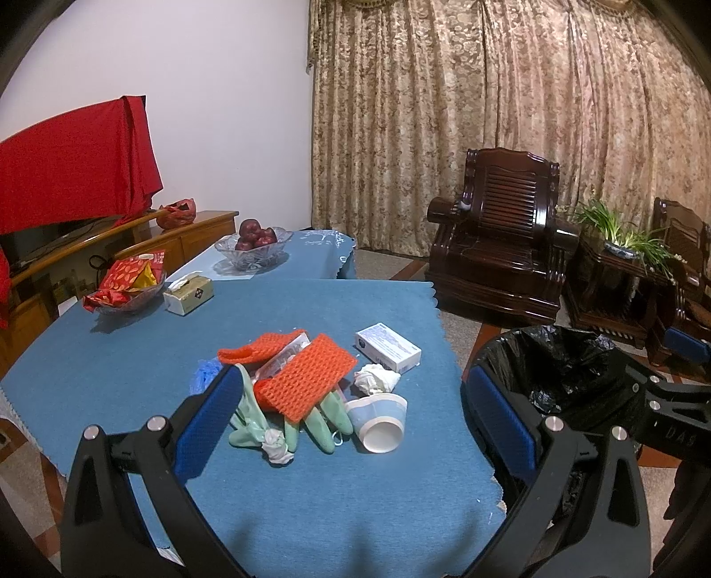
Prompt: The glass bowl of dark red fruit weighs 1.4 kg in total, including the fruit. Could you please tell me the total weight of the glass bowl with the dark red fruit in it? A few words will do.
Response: 1.4 kg in total

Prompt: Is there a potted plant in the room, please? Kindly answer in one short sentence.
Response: Yes, there is a leafy green plant in the room.

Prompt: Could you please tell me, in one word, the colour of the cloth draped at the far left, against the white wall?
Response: Red

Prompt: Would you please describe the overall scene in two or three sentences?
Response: This is an indoor room with a blue-covered table holding gloves, an orange textured cloth, a paper cup, a small box and crumpled tissue. Behind it are a glass bowl of dark red fruit, dark wooden chairs and long patterned curtains. Parts of two dark grippers with blue pads reach in from the bottom and right edges.

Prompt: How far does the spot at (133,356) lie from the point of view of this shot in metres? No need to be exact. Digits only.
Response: 0.4

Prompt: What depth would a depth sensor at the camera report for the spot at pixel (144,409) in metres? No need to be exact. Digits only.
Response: 0.3

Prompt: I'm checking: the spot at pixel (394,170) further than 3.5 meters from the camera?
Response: No.

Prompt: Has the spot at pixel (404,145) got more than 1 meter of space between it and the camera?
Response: Yes.

